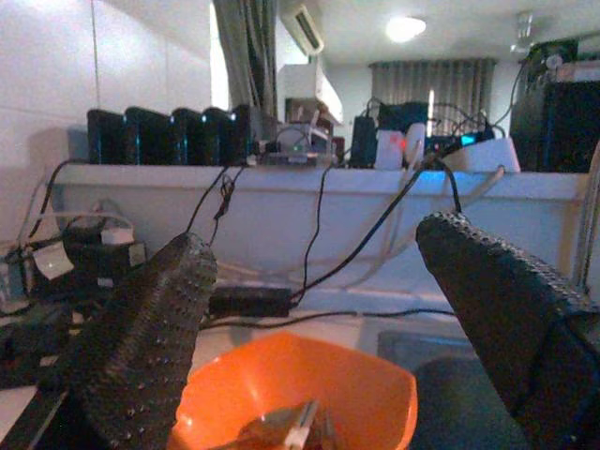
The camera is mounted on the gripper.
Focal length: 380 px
1. I want the one farther from the camera, the point at <234, 271> or the point at <551, 190>. Tell me briefly.
The point at <234, 271>, I'd say.
2. Is the point at <133, 287> less than 40 mm out from the lens?
No.
3. Quick one: depth of the point at <342, 258>? Tell me briefly.
About 610 mm from the camera.
4. Of the two, the point at <335, 188> and the point at <273, 131>, which one is farther back? Answer in a sentence.
The point at <273, 131> is deeper.
5. At what distance from the camera does the point at <250, 141> appear? Answer in a sentence.
That's 673 mm.
6. distance from the point at <273, 131> to the point at <335, 188>? Answer in a sentence.
They're about 261 mm apart.
7. Please give distance of the point at <250, 141> from the point at <551, 190>. Tell me briefly.
Roughly 475 mm.
